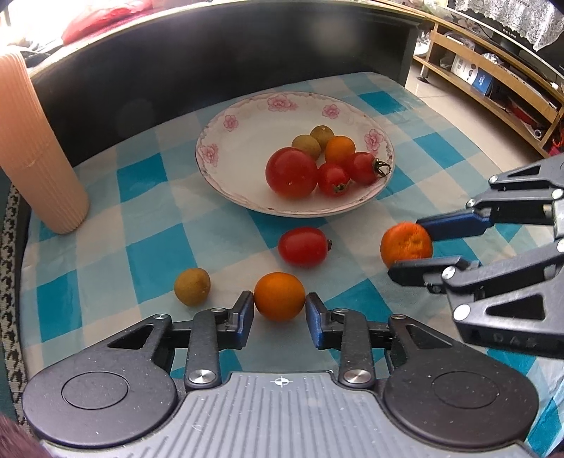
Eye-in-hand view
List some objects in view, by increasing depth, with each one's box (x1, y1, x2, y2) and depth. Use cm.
brown round fruit: [174, 268, 211, 306]; 16.6 cm
red tomato: [278, 227, 331, 268]; 18.2 cm
red tomato: [265, 147, 318, 199]; 19.8 cm
red tomato: [342, 152, 391, 186]; 20.4 cm
red tomato: [319, 163, 350, 197]; 20.6 cm
brown round fruit: [292, 135, 321, 160]; 23.2 cm
brown round fruit: [310, 125, 335, 152]; 24.0 cm
white floral plate: [196, 92, 394, 218]; 25.2 cm

